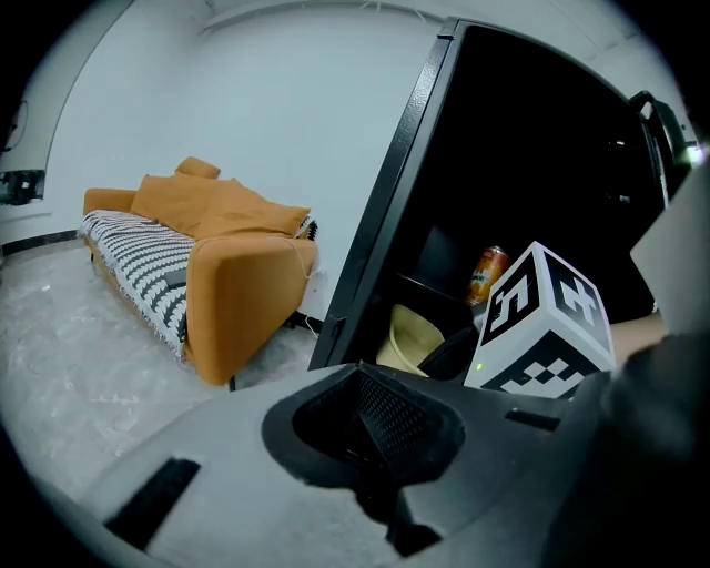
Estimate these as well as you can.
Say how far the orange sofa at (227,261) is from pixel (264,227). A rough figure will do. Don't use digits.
sixteen inches

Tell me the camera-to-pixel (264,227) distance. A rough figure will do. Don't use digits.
twenty-four inches

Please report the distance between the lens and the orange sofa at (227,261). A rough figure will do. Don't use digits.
eleven inches

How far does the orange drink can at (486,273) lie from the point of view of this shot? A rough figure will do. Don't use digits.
eleven inches

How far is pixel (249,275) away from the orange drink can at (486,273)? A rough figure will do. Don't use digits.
twenty inches

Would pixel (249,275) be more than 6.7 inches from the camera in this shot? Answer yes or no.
yes

